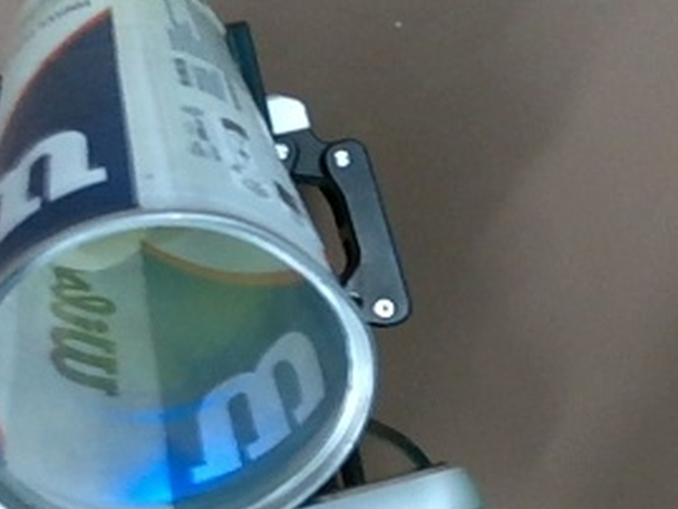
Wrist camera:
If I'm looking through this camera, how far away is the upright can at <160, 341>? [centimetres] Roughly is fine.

22 centimeters.

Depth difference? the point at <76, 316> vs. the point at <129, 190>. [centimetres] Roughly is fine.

6 centimeters.

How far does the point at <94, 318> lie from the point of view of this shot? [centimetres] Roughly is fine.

23 centimeters.

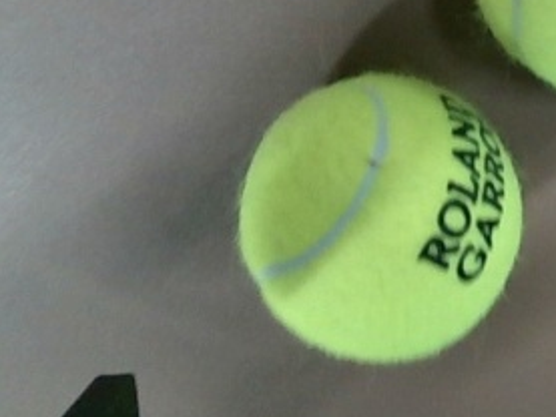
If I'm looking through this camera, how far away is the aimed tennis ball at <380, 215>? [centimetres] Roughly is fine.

16 centimeters.

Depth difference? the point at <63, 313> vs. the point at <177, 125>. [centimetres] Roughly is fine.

4 centimeters.

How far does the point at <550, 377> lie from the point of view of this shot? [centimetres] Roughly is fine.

25 centimeters.

